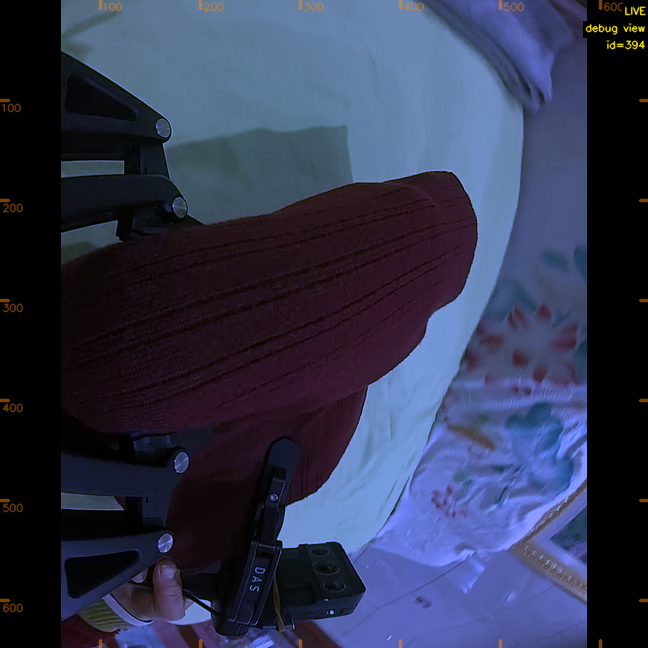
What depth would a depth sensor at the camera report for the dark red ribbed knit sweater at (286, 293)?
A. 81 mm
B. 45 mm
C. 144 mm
A
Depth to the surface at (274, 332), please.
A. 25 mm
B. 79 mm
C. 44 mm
B
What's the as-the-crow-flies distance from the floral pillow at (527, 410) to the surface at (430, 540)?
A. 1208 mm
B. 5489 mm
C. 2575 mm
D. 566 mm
D
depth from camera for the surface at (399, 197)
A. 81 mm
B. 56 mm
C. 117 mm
C
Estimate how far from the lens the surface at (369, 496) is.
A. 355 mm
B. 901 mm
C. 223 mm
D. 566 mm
D
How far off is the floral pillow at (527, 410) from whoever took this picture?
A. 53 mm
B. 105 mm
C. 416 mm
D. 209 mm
C
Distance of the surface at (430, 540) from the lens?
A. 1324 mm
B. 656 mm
B
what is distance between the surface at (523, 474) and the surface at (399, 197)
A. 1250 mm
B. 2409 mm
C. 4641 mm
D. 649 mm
D
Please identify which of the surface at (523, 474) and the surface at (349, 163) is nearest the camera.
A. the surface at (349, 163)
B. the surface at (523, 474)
A
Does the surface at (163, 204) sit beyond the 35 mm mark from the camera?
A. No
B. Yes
B
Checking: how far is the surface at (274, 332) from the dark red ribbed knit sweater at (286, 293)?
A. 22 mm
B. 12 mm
B
